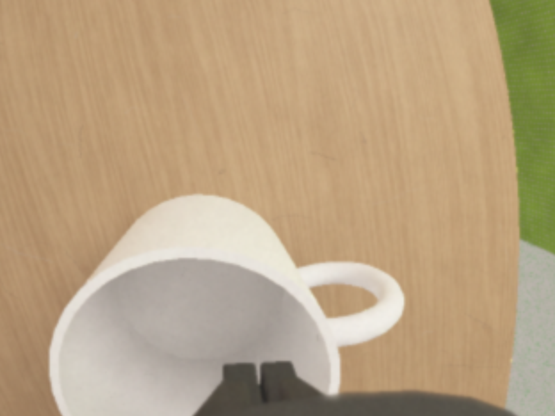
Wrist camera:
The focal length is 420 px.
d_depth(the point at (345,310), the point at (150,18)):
1.6 in
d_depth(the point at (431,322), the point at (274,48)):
1.6 in
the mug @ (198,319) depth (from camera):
8.2 in
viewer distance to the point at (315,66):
7.9 in
